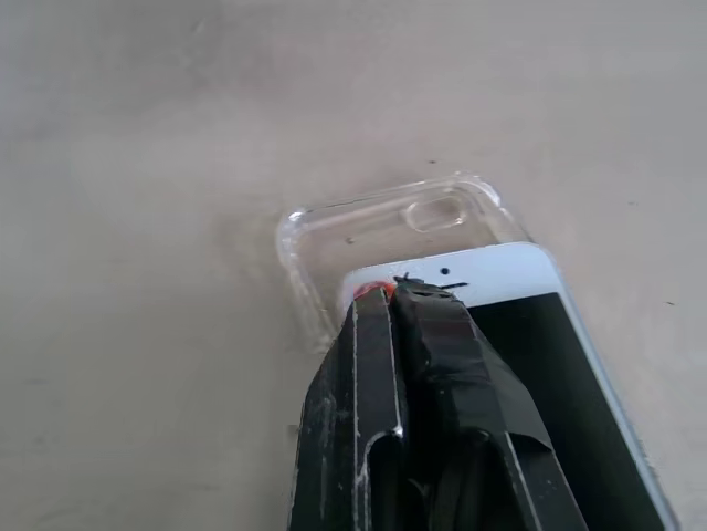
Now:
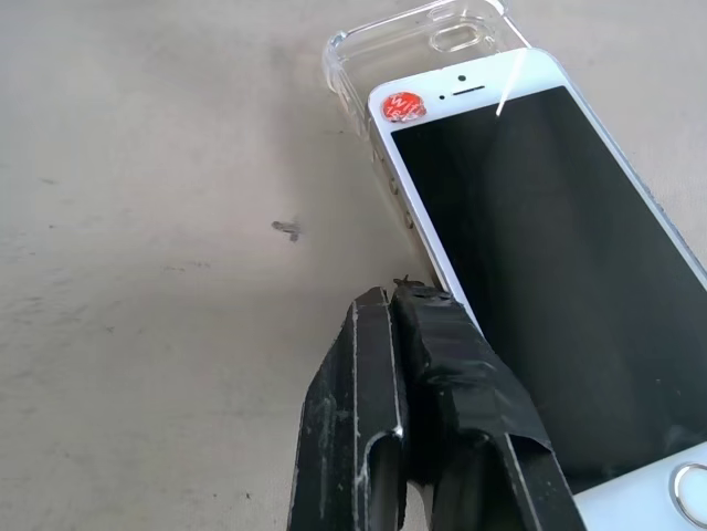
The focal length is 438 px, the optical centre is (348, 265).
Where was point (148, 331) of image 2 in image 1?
out of view
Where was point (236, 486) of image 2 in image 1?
out of view
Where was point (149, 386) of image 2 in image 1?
out of view
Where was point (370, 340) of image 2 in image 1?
on the gripper
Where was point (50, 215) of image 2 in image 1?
out of view
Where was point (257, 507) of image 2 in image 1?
out of view
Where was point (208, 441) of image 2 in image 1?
out of view
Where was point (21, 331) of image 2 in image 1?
out of view
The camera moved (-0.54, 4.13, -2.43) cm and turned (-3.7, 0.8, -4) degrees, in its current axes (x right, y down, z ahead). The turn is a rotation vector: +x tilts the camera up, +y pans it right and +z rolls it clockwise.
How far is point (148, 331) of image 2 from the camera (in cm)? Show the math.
In image 1: out of view, so can't triangulate
Estimated depth ≈ 10.5 cm
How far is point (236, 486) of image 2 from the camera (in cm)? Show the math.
In image 1: out of view, so can't triangulate
Estimated depth ≈ 9.2 cm
